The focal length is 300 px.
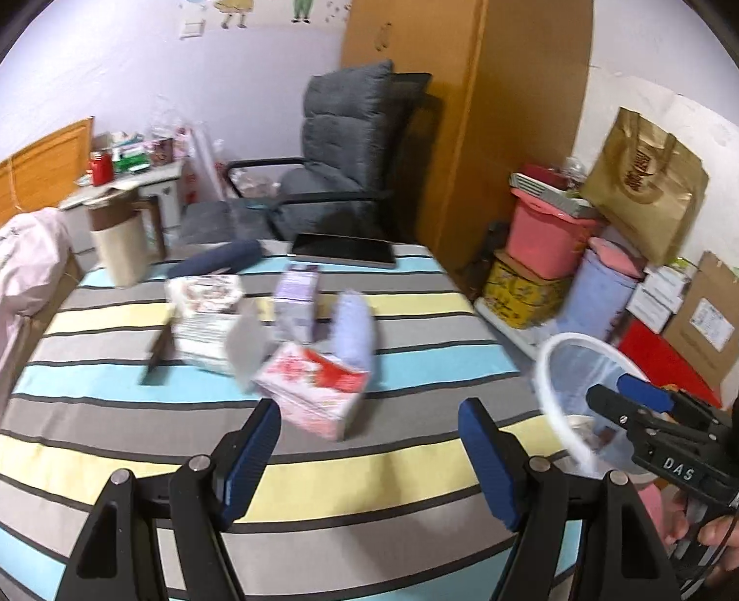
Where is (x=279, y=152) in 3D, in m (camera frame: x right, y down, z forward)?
(-0.366, -0.613, 1.090)

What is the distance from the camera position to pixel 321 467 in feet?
0.608

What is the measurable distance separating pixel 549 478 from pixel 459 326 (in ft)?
0.944

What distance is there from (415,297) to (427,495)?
250 millimetres

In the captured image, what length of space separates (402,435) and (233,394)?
0.469 ft

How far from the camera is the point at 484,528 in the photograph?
0.502 ft

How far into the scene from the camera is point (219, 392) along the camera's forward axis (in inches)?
8.75

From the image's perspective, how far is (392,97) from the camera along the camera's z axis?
1.617 feet

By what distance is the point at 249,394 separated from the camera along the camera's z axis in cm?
22.7

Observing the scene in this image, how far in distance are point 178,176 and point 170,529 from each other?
2.624ft

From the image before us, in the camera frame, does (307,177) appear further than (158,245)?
Yes

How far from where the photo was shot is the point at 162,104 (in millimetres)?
711

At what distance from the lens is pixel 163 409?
19.5cm

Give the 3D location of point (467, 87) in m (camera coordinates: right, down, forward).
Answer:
(0.217, -0.482, 0.522)

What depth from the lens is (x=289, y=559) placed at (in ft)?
0.411

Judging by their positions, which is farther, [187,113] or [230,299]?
[187,113]

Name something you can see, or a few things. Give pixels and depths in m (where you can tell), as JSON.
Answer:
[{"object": "beige jug", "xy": [124, 246], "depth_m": 0.288}, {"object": "lilac carton", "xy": [299, 300], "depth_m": 0.261}, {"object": "striped bed", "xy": [324, 481], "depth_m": 0.177}, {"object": "pale fluffy roll", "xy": [355, 332], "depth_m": 0.266}, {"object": "tablet", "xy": [346, 251], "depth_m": 0.445}, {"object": "printed box", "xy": [204, 310]}]

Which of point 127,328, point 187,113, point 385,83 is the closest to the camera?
point 127,328
